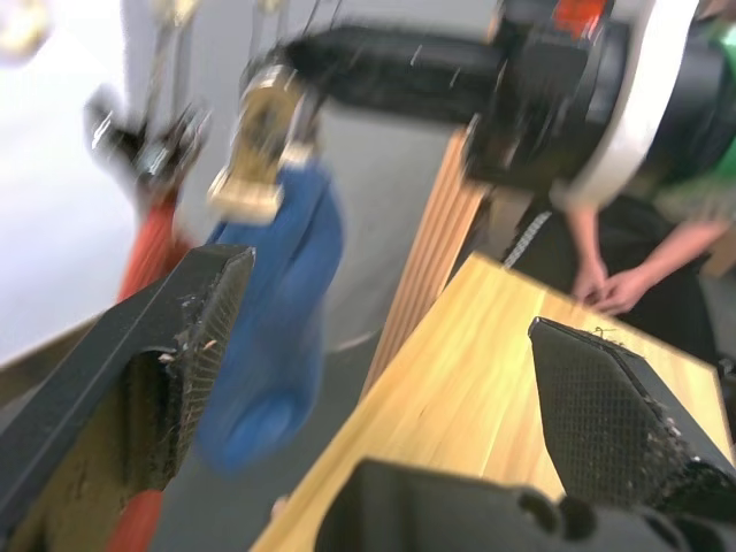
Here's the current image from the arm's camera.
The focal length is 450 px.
What's the camera's distance to point (536,360)?
A) 0.023 meters
B) 0.048 meters
C) 0.104 meters

C) 0.104 meters

Find the distance between point (680,432) and the camera.
A) 0.066 meters
B) 0.135 meters
C) 0.032 meters
D) 0.016 meters

A) 0.066 meters

Let me know the depth of point (652,499).
A) 0.067 meters
B) 0.021 meters
C) 0.038 meters
D) 0.012 meters

A) 0.067 meters

Estimate the camera's range to point (119,309).
A) 0.110 meters
B) 0.068 meters

B) 0.068 meters

Q: distance between point (652,499) and point (46,519)?
A) 0.043 meters
B) 0.083 meters
C) 0.312 meters
D) 0.160 meters

B) 0.083 meters

Can you tell how far point (46,519) is from the camera?
A) 0.012 meters
B) 0.109 meters
C) 0.052 meters
D) 0.025 meters

C) 0.052 meters

What's the as-the-crow-flies distance from point (680,432) to point (536,360)?
A) 0.085 meters
B) 0.018 meters
C) 0.039 meters
D) 0.008 meters

C) 0.039 meters

0.03 meters: is point (648,431) farther than that from the camera?
A) Yes
B) No

A) Yes

